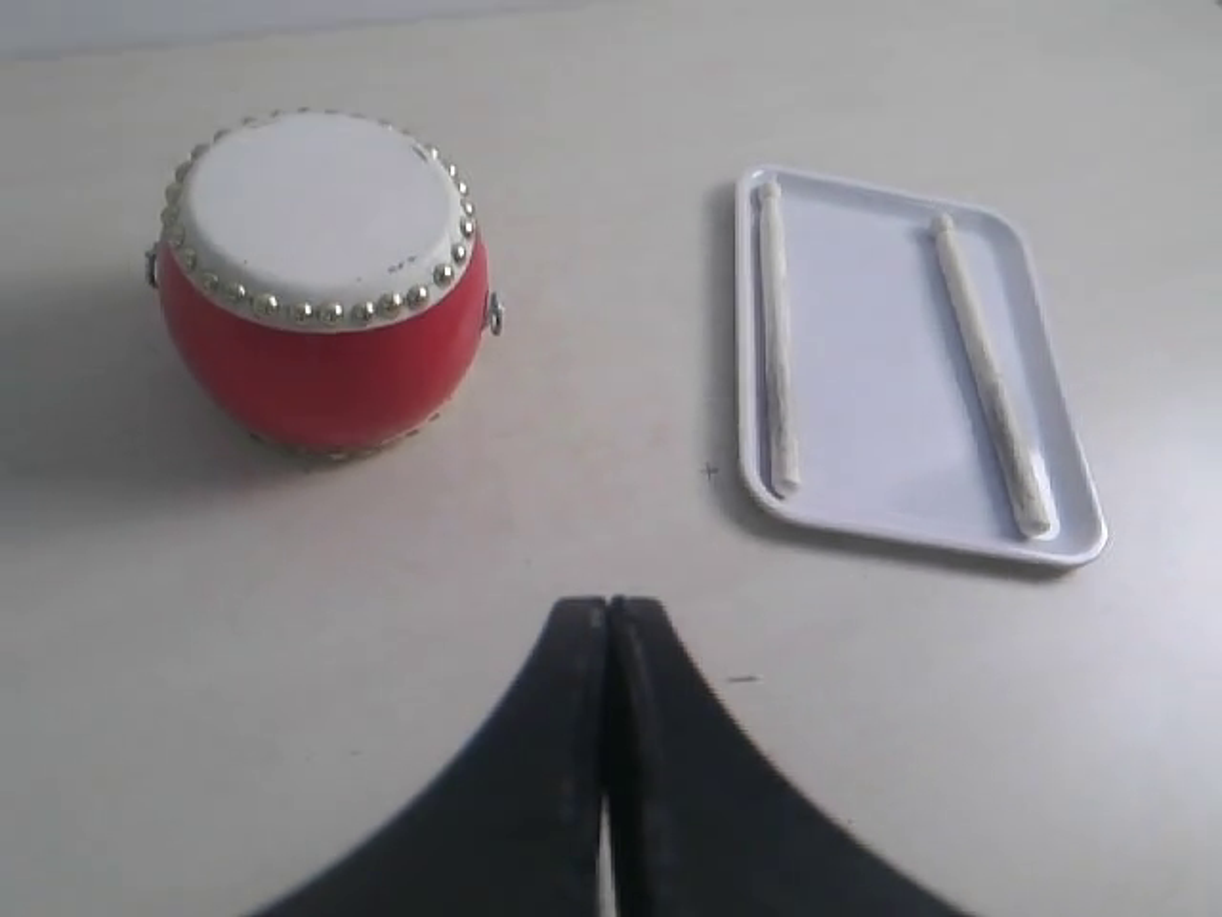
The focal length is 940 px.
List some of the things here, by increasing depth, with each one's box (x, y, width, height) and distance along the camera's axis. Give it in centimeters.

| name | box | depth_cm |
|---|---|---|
| red drum | [149, 109, 353, 346] | 35.9 |
| white drumstick | [758, 180, 42, 317] | 48.4 |
| white drumstick | [932, 214, 120, 323] | 49.9 |
| white tray | [737, 166, 370, 401] | 50.3 |

